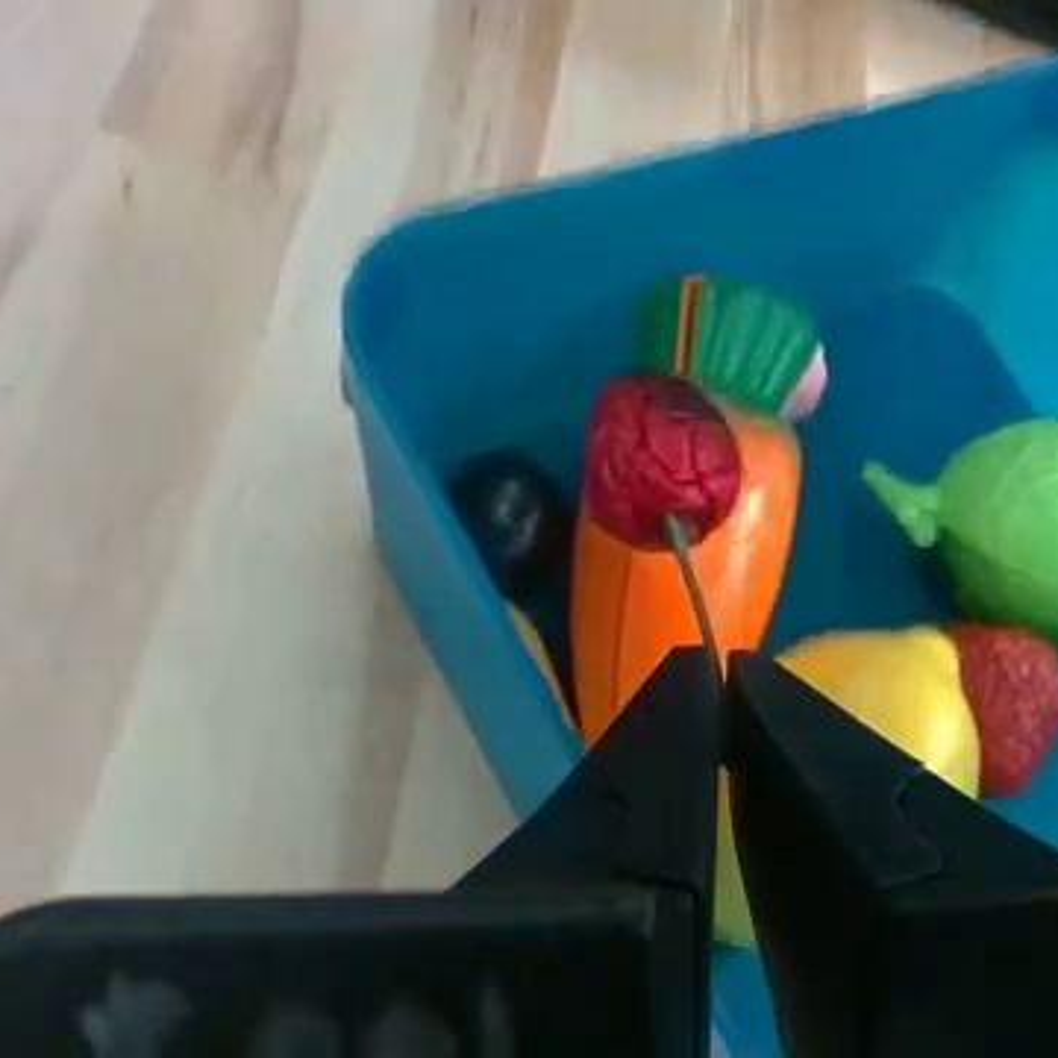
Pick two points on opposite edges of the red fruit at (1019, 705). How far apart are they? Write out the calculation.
True size ≈ 2.7 cm
Endpoints: (1003, 628), (1034, 775)
Size in pixels = √((1034 - 1003)² + (775 - 628)²) = 150 px
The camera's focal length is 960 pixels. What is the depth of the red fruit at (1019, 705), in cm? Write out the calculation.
Distance = focal length × true size / size in pixels = 960 × 2.7 / 150 = 17.3 cm
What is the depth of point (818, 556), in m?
0.207
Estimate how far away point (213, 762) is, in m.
0.154
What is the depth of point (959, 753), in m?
0.145
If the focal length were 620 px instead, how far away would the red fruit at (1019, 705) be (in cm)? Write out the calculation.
Distance = focal length × true size / size in pixels = 620 × 2.7 / 150 = 11.2 cm
